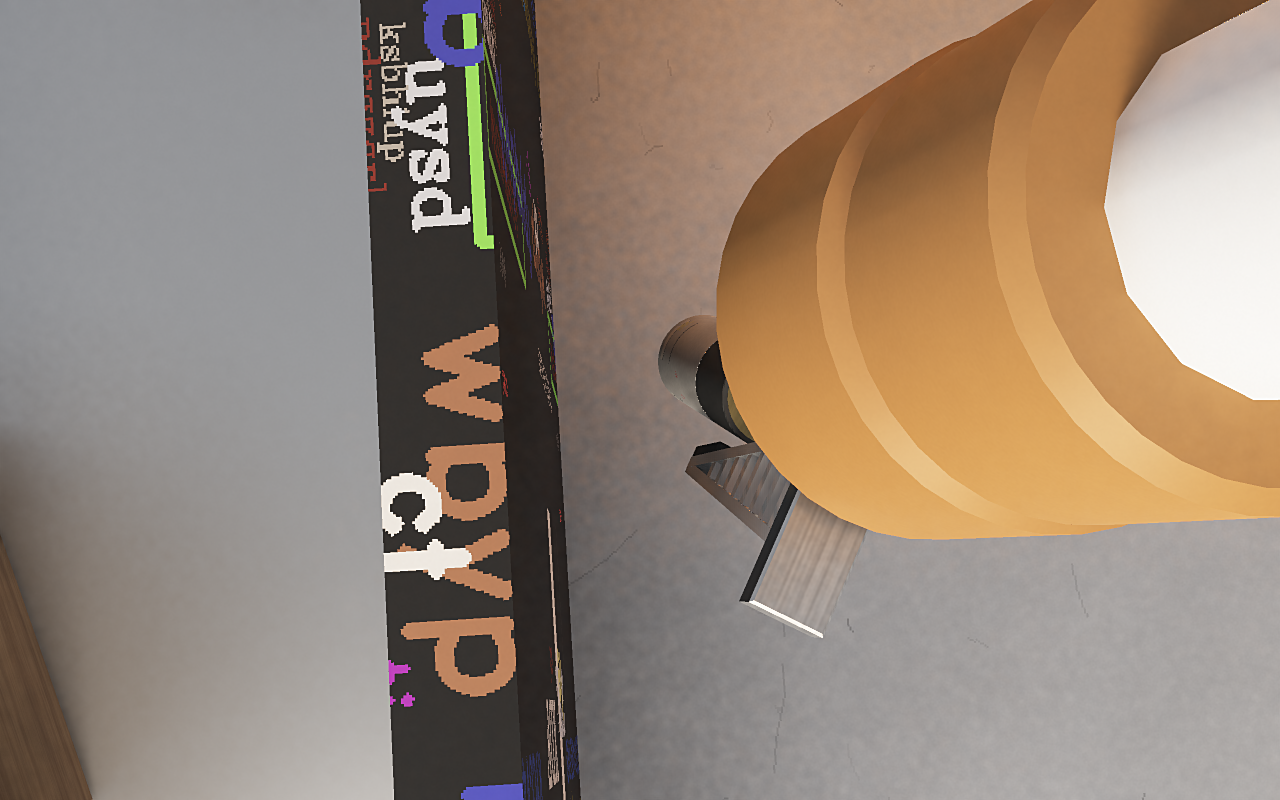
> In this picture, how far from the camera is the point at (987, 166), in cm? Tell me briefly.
20.7 centimetres, roughly.
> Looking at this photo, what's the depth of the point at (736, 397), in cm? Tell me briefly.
29.4 centimetres, roughly.
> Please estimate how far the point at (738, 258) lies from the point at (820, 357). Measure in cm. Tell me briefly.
~3.6 centimetres
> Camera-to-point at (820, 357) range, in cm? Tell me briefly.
The depth is 25.7 centimetres.
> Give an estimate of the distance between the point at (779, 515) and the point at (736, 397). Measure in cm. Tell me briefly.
About 2.3 centimetres.
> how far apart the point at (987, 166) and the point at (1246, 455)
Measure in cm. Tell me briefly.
It's about 4.3 centimetres.
